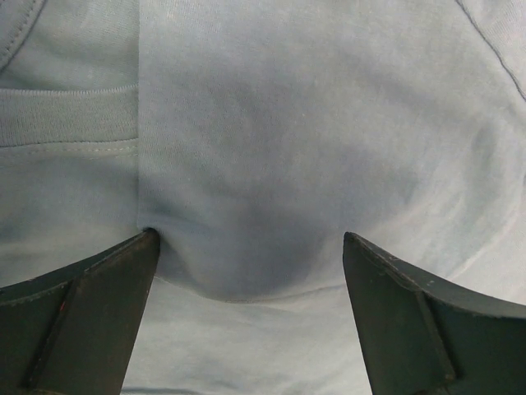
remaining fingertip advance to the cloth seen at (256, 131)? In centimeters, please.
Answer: 3cm
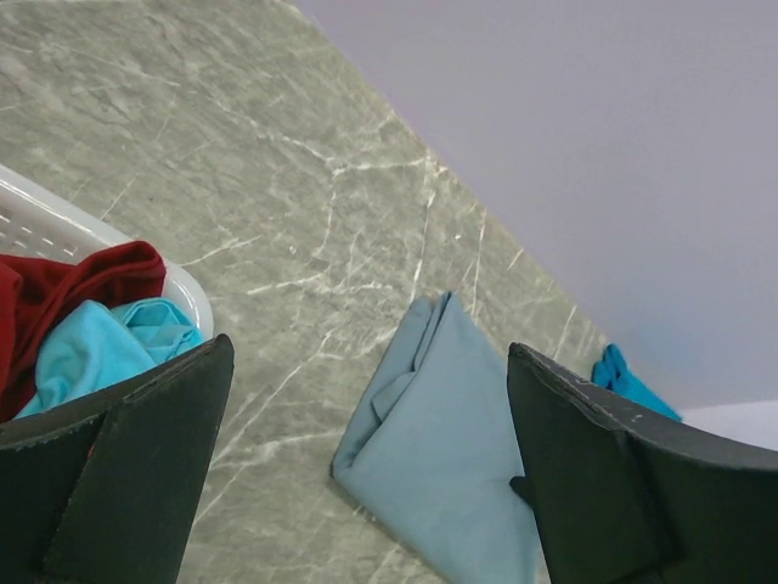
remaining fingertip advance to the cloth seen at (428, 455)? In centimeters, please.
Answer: 10cm
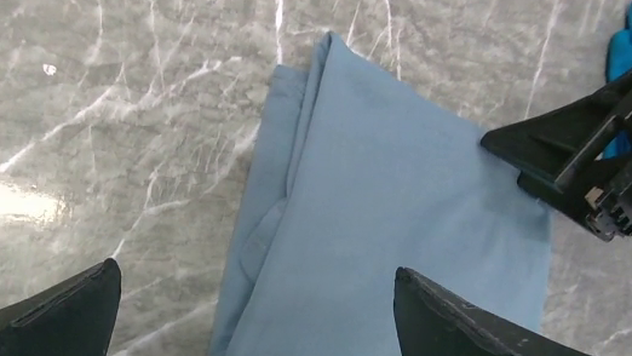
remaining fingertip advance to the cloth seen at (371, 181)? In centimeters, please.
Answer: 16cm
